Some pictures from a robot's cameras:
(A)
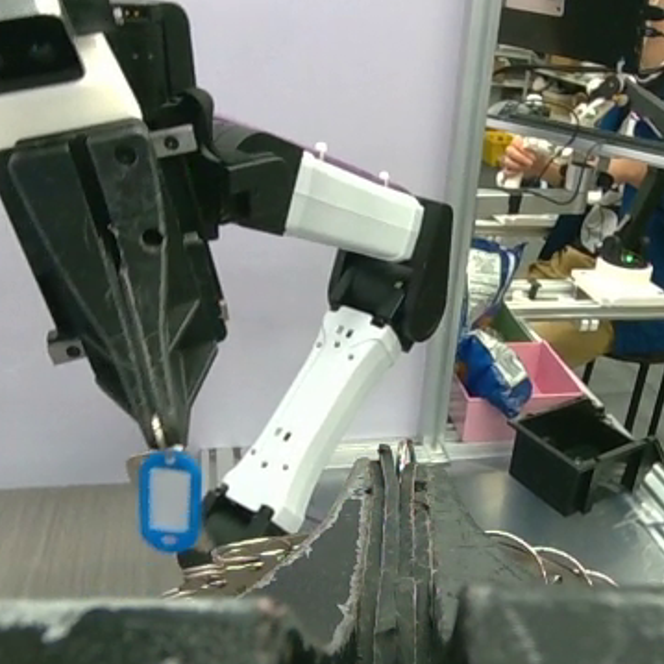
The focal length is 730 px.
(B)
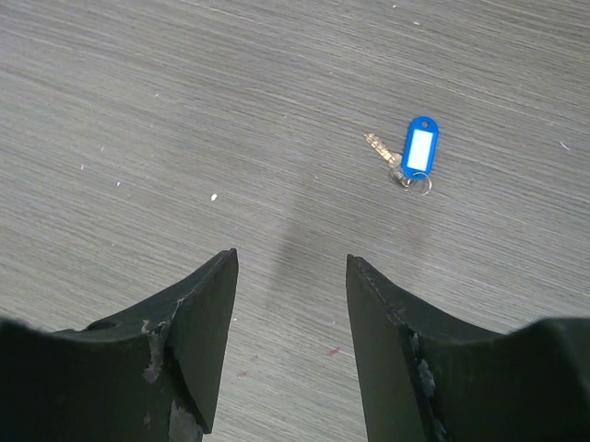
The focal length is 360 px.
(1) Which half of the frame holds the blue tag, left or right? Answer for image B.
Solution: right
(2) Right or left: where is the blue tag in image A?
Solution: left
